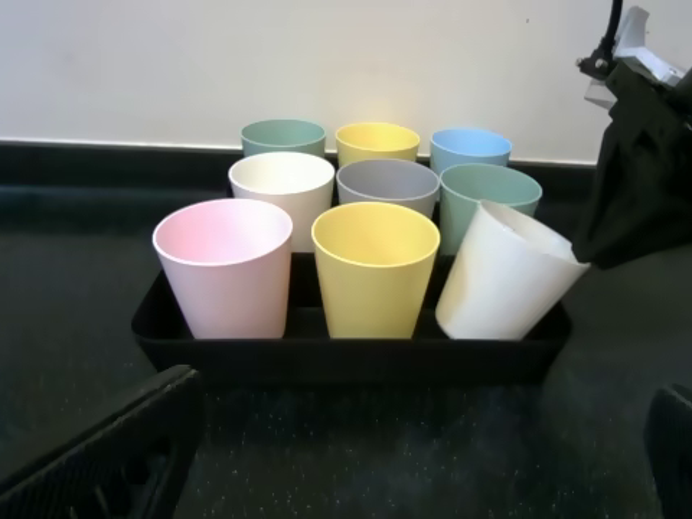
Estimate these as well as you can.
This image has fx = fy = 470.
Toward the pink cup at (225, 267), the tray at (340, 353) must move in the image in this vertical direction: up.
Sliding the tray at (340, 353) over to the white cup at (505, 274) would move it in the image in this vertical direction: up.
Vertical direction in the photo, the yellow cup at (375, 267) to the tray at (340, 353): down.
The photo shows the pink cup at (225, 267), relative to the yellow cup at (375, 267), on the left.
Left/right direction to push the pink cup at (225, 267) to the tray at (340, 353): right.
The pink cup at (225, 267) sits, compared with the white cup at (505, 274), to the left in the photo.
